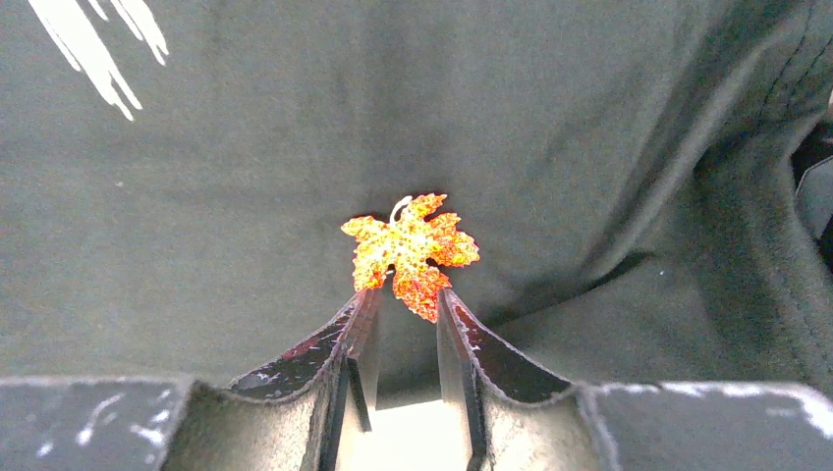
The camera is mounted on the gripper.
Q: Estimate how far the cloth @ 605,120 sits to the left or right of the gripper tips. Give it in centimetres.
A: right: 6.5
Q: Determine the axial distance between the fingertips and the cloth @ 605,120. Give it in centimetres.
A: 3.7
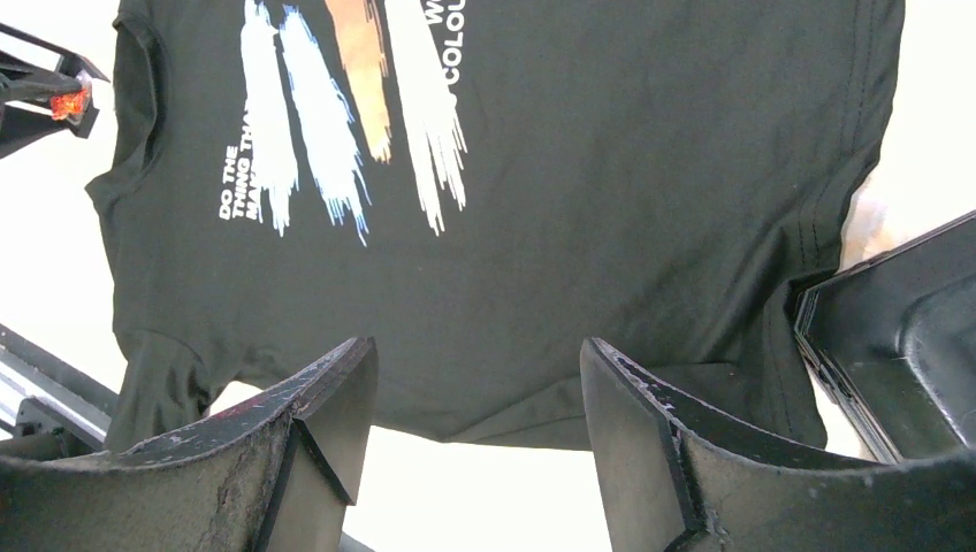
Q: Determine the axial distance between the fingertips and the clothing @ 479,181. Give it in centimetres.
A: 16.8
